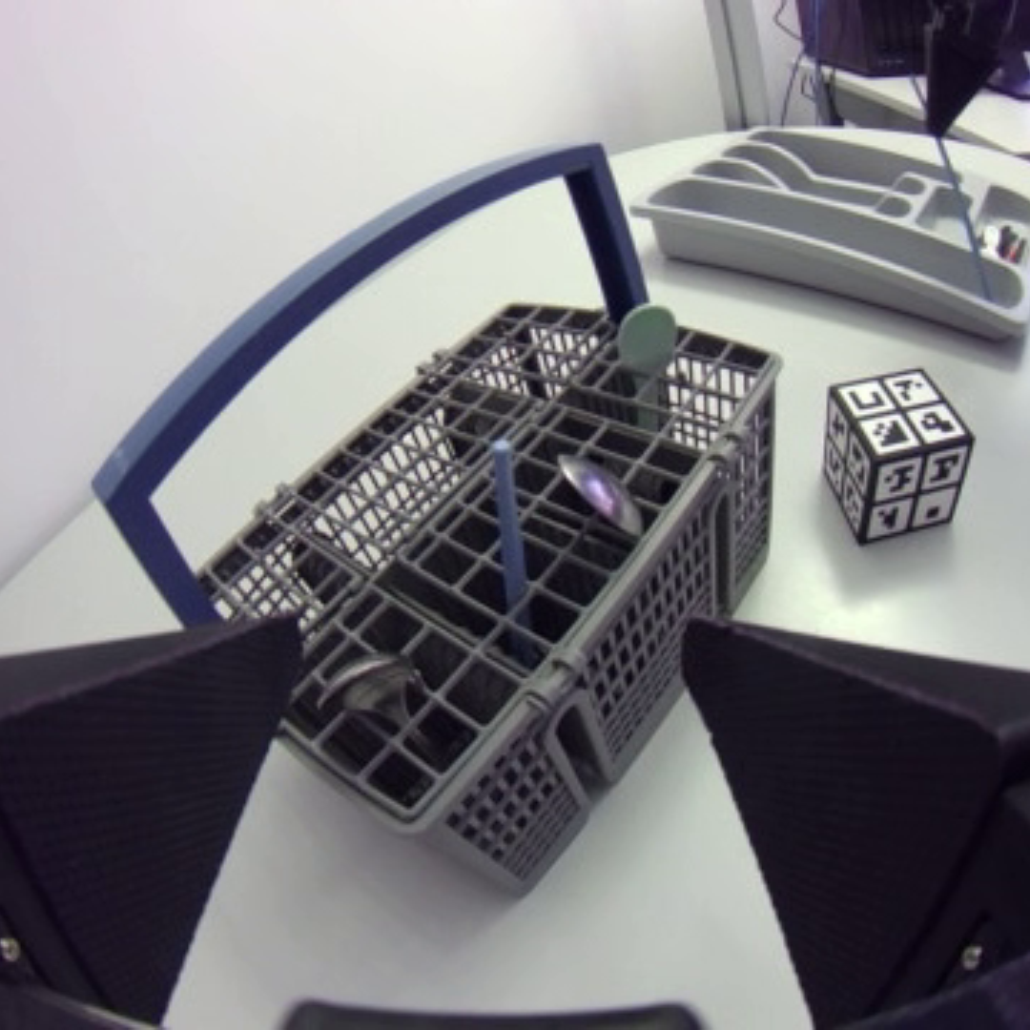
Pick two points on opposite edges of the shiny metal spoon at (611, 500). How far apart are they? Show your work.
Actual size ≈ 3.0 cm
Edges: (567, 456), (640, 528)
Size in the image = sqrt((640 - 567)^2 + (528 - 456)^2) = 103 px
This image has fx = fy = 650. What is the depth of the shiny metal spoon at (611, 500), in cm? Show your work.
Distance from the camera = focal length * actual size / size in the image = 650 * 3.0 / 103 = 18.9 cm
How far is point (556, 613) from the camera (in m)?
0.188
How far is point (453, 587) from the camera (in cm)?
19.7
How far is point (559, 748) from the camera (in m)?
0.190
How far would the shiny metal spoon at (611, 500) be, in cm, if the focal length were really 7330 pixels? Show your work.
Distance from the camera = focal length * actual size / size in the image = 7330 * 3.0 / 103 = 213.5 cm
